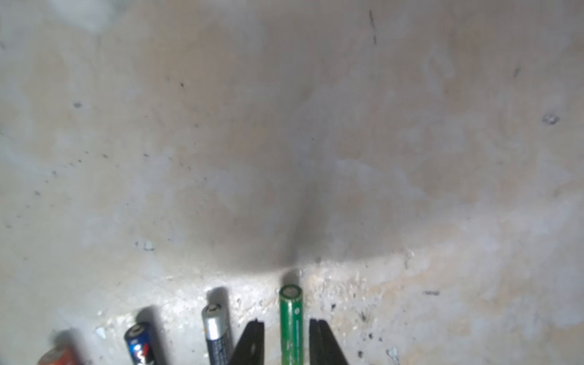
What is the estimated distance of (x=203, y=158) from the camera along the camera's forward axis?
0.10m

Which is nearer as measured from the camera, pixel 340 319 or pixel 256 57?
pixel 256 57

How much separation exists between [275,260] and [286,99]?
0.204 ft

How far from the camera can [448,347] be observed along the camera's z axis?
0.443 ft

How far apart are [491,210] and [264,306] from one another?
0.352 feet

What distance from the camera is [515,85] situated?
0.12 metres

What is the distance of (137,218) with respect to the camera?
0.10 m

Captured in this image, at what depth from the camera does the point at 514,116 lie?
0.12m

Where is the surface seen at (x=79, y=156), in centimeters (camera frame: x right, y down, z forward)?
(-8.0, -0.9, 9.6)

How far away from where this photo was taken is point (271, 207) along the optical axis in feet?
0.36

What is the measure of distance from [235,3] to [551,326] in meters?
0.20

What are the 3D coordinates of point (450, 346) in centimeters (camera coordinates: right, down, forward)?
(7.6, 7.4, 13.5)

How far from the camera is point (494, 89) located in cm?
11.5

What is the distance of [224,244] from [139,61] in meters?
0.07

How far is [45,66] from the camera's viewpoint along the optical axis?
0.291ft

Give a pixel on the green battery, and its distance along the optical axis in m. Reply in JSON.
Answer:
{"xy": [290, 343], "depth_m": 0.113}

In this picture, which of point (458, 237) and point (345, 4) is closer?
point (345, 4)
